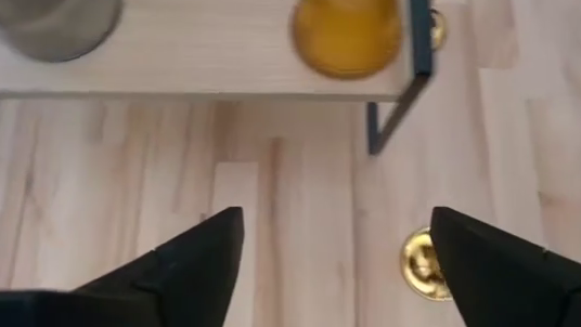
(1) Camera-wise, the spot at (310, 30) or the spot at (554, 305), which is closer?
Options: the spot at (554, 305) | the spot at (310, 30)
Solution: the spot at (554, 305)
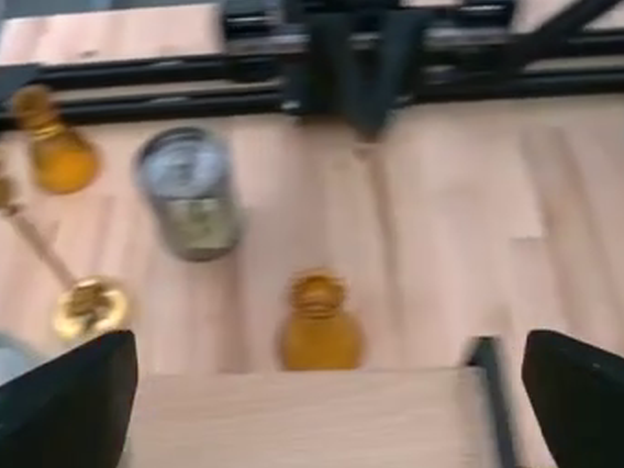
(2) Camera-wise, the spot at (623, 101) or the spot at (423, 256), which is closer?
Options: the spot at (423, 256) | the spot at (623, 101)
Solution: the spot at (423, 256)
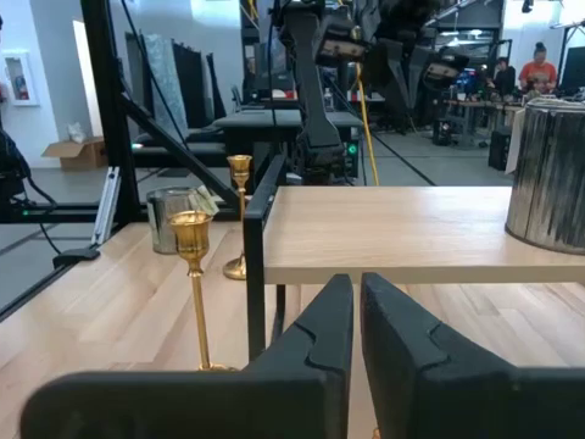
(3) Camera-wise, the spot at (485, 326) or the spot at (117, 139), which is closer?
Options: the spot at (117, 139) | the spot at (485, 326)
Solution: the spot at (485, 326)
